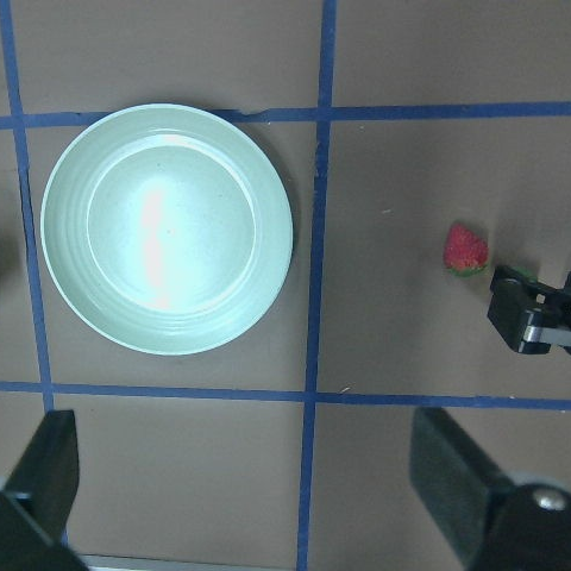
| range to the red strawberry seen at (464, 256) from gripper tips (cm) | 31 |
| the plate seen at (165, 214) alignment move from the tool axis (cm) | 5 left, 3 up |
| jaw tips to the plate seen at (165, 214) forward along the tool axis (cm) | 30 |
